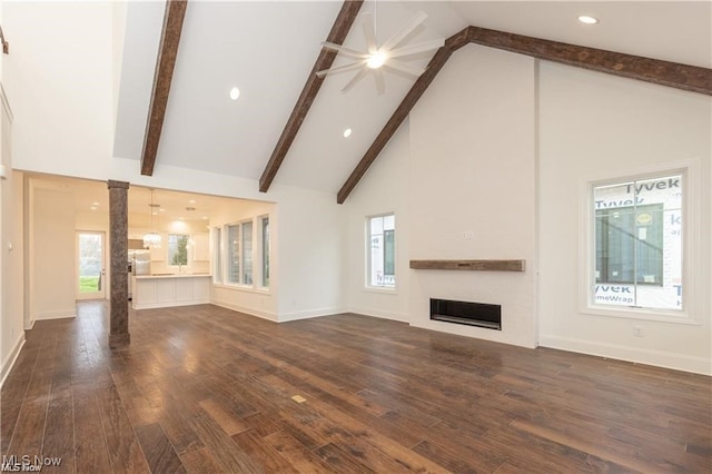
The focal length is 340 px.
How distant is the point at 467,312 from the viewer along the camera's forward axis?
5.59m

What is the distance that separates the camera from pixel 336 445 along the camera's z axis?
7.91 feet

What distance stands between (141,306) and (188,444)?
7654 mm

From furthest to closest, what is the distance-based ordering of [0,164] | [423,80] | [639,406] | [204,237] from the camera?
[204,237], [423,80], [0,164], [639,406]

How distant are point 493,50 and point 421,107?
149 centimetres

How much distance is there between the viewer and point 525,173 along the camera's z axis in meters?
4.94

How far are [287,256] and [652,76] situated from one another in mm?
6239

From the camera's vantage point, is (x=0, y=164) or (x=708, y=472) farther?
(x=0, y=164)

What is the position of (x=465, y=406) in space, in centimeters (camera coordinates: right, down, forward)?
(98, 152, 300)

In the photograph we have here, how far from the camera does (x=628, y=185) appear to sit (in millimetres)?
4336

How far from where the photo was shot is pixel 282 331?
6055 mm

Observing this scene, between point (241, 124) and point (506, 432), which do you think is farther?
point (241, 124)

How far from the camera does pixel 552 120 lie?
15.8ft

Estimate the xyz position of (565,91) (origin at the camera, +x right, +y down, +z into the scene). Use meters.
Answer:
(2.93, -2.03, 4.70)

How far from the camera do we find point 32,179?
694cm

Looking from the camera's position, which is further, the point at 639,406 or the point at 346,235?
the point at 346,235

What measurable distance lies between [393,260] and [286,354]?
131 inches

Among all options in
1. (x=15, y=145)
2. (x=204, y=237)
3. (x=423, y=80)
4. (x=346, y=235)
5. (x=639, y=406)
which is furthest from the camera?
(x=204, y=237)

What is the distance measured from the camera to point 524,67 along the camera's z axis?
16.2 feet

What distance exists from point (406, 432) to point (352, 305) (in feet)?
17.8

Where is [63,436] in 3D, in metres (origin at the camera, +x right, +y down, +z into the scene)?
(-2.20, 1.50, 2.53)

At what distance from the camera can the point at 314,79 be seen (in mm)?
5070

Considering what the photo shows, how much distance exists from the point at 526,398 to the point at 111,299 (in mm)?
5727
